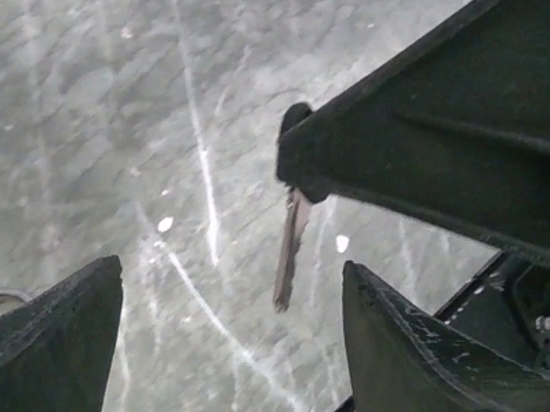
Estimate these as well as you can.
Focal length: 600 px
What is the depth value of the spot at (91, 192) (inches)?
10.5
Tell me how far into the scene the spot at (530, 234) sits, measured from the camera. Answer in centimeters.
12.7
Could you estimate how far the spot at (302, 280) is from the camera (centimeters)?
32.2
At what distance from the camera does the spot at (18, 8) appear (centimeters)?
26.0
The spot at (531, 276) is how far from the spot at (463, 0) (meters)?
0.200
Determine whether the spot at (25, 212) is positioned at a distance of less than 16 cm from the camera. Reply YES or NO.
NO
